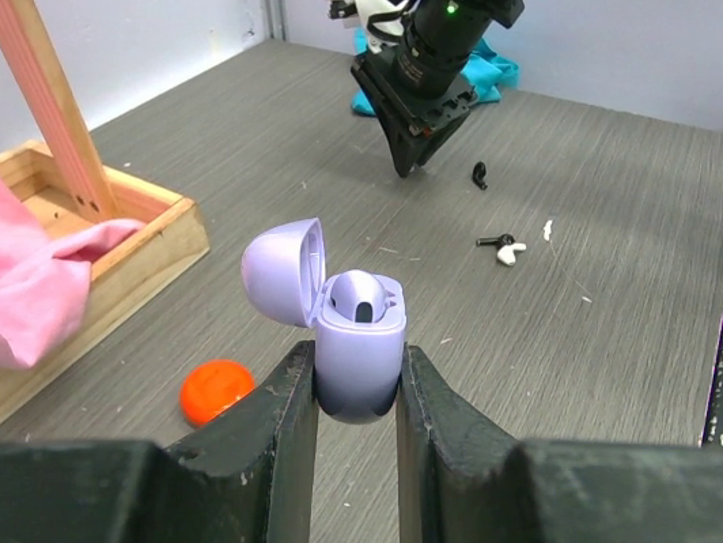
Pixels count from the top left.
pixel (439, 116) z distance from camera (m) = 0.48
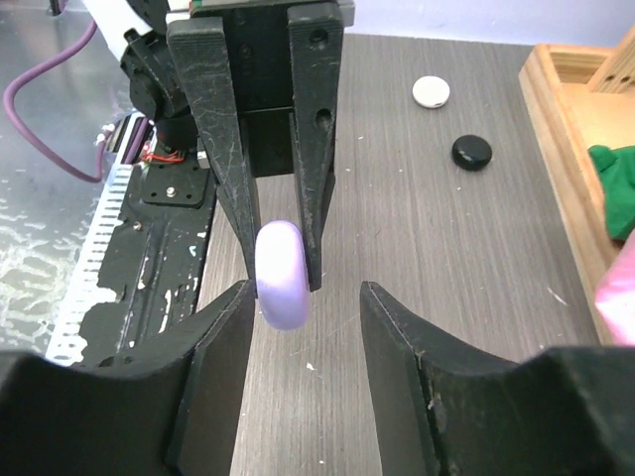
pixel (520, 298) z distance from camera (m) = 0.40
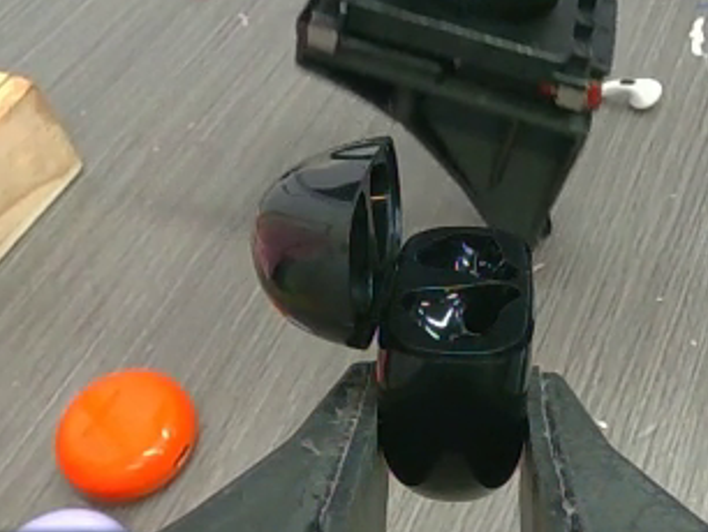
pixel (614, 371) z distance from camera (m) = 0.32
